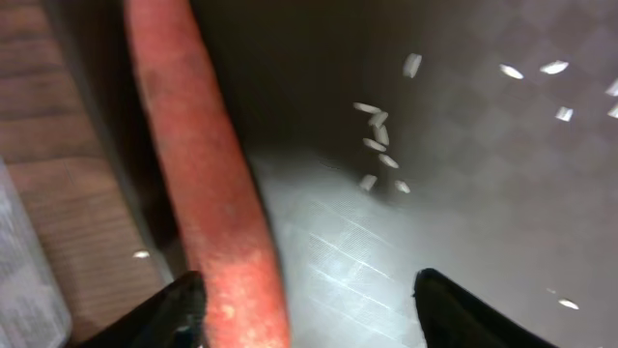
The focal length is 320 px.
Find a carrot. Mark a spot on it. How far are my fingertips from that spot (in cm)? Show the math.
Where the fingertips would meet: pixel (307, 285), depth ≈ 9.5 cm
Carrot: pixel (217, 209), depth ≈ 9.1 cm
Forward = object depth − fingertip depth = 9.1 − 9.5 = -0.4 cm
Right of the fingertips ≈ -2.6 cm
Down from the fingertips ≈ -2.4 cm
Total distance = √(forward² + right² + down²) = √((-0.4)² + (-2.6)² + (-2.4)²) = 3.6 cm
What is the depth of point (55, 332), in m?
0.121
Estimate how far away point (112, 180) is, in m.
0.110
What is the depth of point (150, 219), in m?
0.114
